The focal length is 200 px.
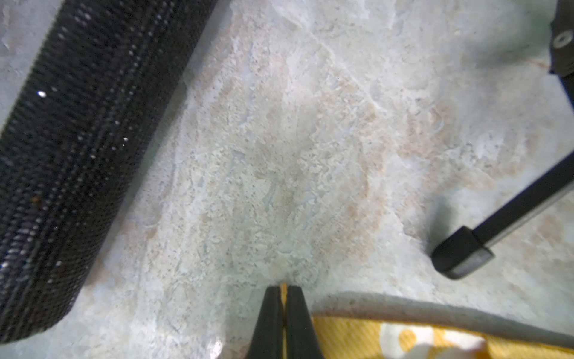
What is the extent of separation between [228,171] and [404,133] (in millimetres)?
87

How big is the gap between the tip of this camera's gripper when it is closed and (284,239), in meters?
0.024

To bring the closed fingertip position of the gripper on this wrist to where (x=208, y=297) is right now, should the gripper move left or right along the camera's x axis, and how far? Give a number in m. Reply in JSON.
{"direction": "left", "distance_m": 0.036}

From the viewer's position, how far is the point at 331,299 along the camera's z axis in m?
0.095

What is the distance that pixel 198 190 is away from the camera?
3.91 inches

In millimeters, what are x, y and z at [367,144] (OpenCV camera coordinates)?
(40, -16, 97)

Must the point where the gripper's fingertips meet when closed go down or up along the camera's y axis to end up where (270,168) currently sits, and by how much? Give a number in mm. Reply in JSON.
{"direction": "up", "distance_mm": 56}

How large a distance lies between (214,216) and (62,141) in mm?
61

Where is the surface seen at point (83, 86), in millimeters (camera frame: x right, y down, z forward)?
(-73, -32, 73)

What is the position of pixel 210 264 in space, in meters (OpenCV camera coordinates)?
(-0.036, 0.038, 0.098)

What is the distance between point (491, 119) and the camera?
0.312 feet

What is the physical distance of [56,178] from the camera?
0.245ft

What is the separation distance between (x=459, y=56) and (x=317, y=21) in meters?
0.070

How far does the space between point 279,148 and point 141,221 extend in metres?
0.076

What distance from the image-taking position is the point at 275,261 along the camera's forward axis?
0.097 m

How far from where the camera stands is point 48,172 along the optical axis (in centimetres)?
7.4

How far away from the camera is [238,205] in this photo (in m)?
0.098

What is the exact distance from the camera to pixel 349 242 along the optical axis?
0.314ft

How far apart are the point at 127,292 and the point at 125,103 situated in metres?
0.084

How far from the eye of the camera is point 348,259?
0.095 meters

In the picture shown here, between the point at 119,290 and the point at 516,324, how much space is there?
0.188 metres

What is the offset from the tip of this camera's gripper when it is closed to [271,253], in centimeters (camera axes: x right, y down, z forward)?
(-0.6, -1.8, 0.2)
